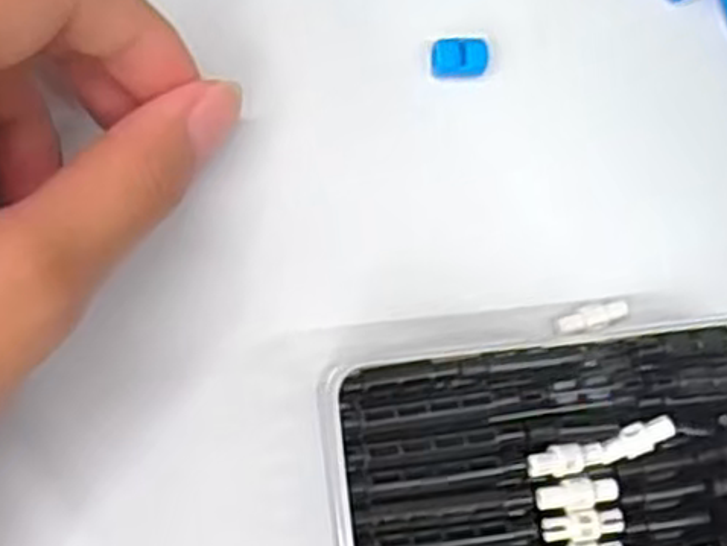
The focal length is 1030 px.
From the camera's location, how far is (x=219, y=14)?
21.8 cm

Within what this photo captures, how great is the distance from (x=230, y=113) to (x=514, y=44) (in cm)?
6.8

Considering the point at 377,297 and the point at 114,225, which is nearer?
the point at 114,225

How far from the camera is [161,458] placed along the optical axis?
0.686 feet

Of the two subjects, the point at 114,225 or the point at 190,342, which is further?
the point at 190,342

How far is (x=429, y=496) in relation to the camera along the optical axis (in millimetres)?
200

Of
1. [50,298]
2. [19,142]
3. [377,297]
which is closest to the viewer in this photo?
[50,298]

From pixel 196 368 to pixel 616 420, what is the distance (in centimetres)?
8.5

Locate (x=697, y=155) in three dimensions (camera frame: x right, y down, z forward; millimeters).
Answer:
(73, -25, 237)

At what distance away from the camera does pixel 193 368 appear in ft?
0.695

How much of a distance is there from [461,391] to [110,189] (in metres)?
0.079

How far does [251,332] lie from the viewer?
0.704ft

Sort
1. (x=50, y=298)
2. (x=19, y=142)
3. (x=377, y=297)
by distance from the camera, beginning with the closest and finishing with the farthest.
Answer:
1. (x=50, y=298)
2. (x=19, y=142)
3. (x=377, y=297)

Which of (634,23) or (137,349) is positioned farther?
(634,23)

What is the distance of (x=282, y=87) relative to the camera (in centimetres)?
22.0

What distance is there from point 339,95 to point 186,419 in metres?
0.076

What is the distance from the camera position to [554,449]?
0.682 ft

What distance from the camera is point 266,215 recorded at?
0.712 ft

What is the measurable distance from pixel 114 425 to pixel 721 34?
157 mm

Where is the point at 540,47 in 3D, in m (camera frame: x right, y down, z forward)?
(0.038, -0.049, 0.232)

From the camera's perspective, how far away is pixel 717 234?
9.31 inches

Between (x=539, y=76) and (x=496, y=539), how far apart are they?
0.099 metres

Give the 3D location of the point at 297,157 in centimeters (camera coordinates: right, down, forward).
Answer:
(-1.4, -2.4, 21.9)
